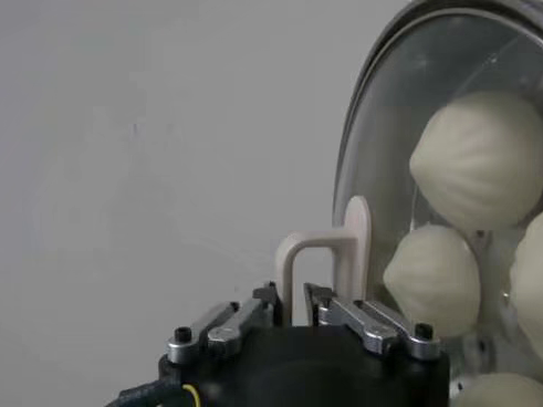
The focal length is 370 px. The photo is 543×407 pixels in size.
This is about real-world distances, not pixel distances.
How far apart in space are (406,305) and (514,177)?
116 mm

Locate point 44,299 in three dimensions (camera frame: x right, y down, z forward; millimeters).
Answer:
(-307, 129, 487)

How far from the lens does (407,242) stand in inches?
10.24

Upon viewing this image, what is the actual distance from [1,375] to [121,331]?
17.5 cm

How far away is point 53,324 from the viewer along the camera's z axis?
1.607ft

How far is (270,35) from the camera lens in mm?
490

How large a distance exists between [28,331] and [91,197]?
20.4 centimetres

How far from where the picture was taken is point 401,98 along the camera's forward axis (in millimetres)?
243

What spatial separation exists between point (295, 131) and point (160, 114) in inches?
7.16

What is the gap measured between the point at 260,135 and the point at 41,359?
430 millimetres

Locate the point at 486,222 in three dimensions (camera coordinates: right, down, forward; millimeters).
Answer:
(117, 11, 198)

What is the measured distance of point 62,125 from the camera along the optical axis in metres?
0.47

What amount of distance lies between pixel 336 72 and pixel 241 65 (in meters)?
0.13

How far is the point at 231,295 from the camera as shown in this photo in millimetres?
504

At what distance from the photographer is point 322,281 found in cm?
51.0

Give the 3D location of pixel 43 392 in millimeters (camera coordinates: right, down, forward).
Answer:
(-315, 261, 494)

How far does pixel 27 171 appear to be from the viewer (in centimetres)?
47.5

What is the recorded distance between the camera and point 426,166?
0.679ft
